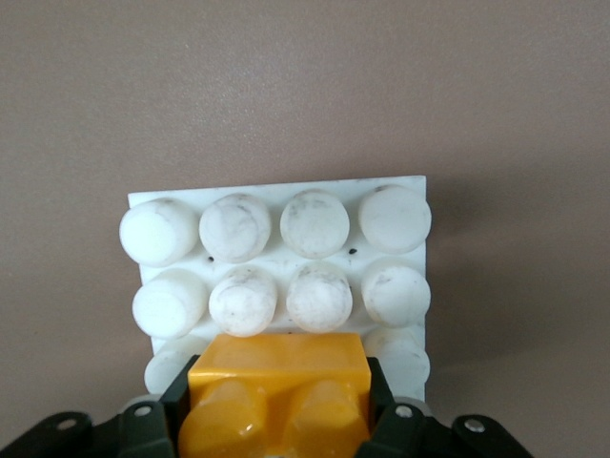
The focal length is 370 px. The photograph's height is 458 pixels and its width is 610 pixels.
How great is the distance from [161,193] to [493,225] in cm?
14.7

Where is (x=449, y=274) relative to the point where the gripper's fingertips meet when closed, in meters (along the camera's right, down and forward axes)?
(0.077, -0.043, 0.010)

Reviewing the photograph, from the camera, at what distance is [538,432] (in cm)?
19.1

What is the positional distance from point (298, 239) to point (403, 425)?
0.07 m

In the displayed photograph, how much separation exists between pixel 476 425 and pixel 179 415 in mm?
92

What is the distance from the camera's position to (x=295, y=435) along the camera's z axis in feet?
0.34

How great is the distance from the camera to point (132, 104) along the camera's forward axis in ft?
0.52

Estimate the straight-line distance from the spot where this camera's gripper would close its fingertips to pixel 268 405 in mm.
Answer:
45

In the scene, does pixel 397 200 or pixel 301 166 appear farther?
pixel 301 166

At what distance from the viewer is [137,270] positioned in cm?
17.4

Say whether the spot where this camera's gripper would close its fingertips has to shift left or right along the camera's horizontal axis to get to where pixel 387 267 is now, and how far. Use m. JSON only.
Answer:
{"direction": "right", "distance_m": 0.042}

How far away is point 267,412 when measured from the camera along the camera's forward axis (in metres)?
0.12

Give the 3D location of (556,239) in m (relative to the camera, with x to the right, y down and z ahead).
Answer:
(0.115, 0.003, 0.170)

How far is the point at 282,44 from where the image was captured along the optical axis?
0.15 meters

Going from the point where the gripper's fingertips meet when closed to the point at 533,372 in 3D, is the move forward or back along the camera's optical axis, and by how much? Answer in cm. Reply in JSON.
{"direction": "forward", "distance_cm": 2.0}

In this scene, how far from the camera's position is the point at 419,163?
0.538 feet

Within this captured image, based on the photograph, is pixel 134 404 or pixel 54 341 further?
pixel 54 341

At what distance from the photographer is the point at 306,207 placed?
137 millimetres

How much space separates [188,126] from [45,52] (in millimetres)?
66

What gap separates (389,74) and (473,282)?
10.3cm

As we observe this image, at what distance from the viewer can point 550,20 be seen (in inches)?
5.96

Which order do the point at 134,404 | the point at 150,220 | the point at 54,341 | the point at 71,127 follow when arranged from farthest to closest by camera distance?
the point at 54,341, the point at 71,127, the point at 150,220, the point at 134,404

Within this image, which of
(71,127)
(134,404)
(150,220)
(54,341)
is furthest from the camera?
(54,341)

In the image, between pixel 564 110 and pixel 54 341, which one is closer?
pixel 564 110

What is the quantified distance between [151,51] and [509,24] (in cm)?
15.0

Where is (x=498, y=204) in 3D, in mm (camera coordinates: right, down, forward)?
(87, -13, 167)

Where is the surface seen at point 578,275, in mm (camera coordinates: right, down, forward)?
(128, 20, 174)
